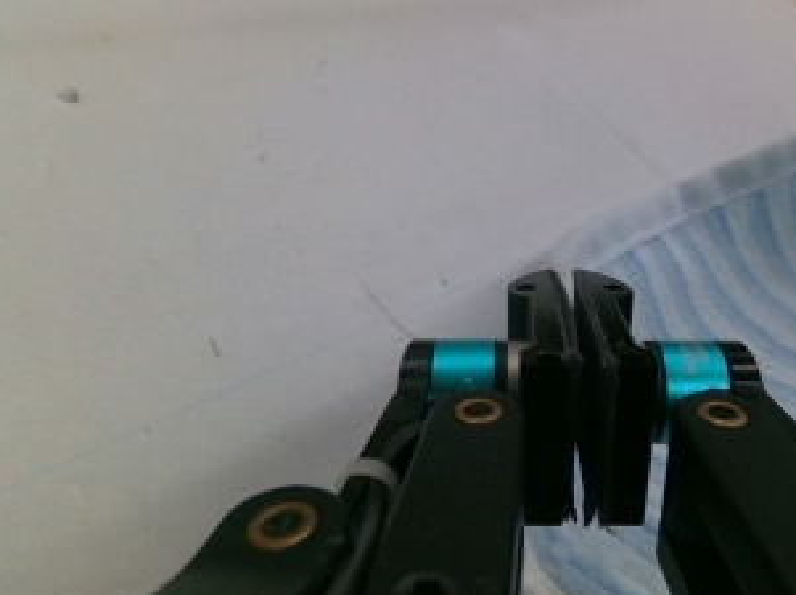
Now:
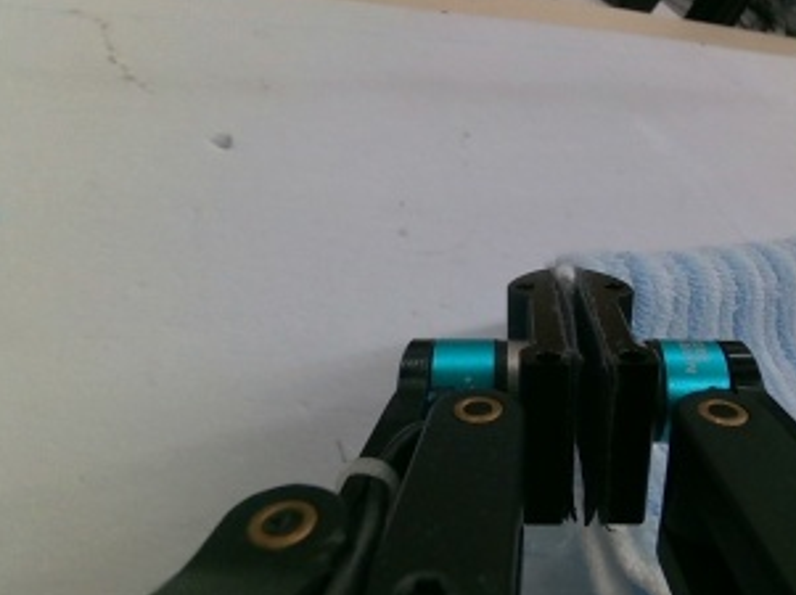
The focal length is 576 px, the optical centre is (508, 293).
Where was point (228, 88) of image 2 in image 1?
[68, 45]
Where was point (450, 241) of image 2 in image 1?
[310, 161]
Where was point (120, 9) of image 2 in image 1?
out of view
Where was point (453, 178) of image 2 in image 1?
[311, 104]
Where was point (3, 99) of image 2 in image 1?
out of view
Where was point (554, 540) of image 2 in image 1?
hidden
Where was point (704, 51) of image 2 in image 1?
out of view
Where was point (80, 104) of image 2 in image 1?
out of view
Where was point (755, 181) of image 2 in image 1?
[623, 72]
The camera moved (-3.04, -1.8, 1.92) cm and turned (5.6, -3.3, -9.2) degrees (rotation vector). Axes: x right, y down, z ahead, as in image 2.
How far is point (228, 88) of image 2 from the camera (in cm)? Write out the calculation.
In image 1: (68, 45)
Lens distortion: small
Without the rotation = (68, 45) rotated by (-5.6, 3.3, 9.2) degrees = (171, 58)
Disparity in x = 171 - 228 = -57 px
Pixels from centre = 171 - 508 = -337 px
Depth = (focal length * move right - pixels from centre * move ahead) / disparity = (576 * (-3.04) - (-337) * 1.92) / (-57) = (-1751.04 - (-647.04)) / (-57) = -1104 / (-57) = 19.4 cm
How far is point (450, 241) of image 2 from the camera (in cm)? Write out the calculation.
In image 1: (310, 161)
Lens distortion: small
Without the rotation = (310, 161) rotated by (-5.6, 3.3, 9.2) degrees = (368, 195)
Disparity in x = 368 - 450 = -82 px
Pixels from centre = 368 - 508 = -140 px
Depth = (focal length * move right - pixels from centre * move ahead) / disparity = (576 * (-3.04) - (-140) * 1.92) / (-82) = (-1751.04 - (-268.8)) / (-82) = -1482.24 / (-82) = 18.1 cm
